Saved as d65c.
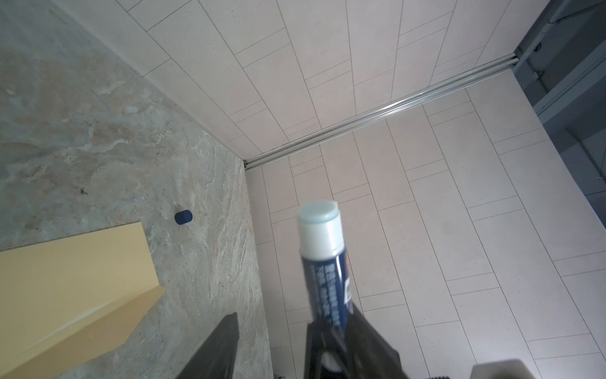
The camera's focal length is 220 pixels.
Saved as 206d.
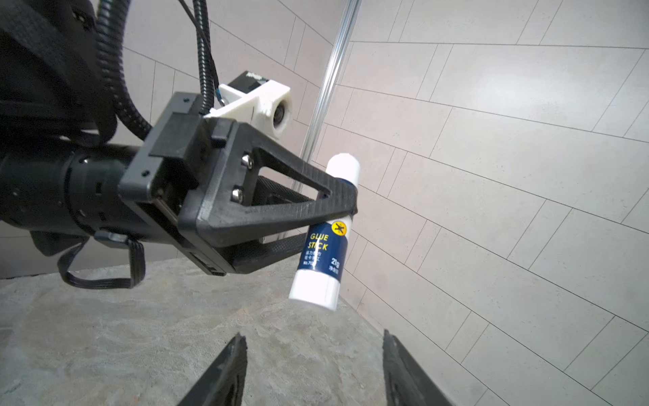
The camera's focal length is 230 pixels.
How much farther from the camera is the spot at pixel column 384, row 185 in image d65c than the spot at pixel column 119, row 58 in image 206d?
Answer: 64.1 centimeters.
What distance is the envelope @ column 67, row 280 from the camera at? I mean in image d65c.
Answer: 25.1 centimeters.
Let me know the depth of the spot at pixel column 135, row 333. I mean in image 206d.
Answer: 41.5 centimeters.
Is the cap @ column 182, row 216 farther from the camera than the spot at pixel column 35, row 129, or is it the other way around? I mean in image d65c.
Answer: The cap @ column 182, row 216.
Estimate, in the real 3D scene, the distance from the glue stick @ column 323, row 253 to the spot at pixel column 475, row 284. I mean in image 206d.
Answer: 56.4 centimeters.
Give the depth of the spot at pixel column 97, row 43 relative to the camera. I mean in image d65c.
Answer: 39.9 centimeters.
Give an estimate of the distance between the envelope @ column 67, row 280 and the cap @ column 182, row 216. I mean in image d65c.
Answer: 20.2 centimeters.
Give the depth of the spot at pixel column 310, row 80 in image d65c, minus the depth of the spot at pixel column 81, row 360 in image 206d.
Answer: 28.8 centimeters.
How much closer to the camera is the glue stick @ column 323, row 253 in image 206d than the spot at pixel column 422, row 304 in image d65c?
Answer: 52.2 centimeters.
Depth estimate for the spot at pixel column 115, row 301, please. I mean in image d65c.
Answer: 29.4 centimeters.
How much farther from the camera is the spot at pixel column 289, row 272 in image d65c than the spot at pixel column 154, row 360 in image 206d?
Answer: 38.1 centimeters.
